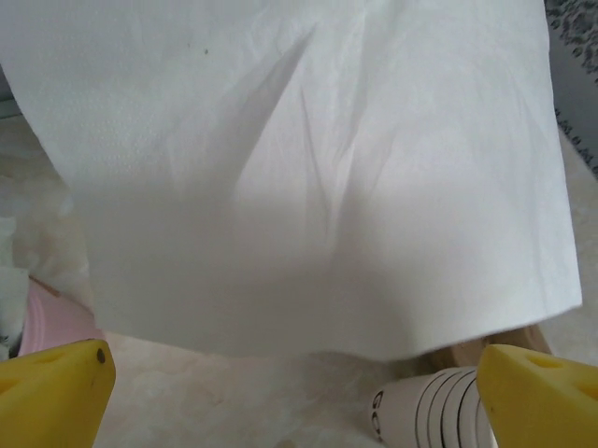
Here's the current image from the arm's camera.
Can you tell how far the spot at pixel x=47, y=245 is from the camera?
35.2 centimeters.
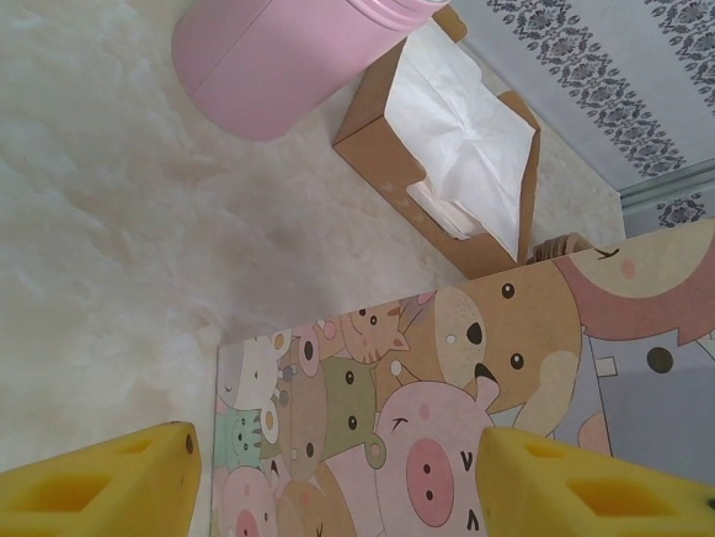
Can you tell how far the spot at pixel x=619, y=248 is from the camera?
13.1 centimeters.
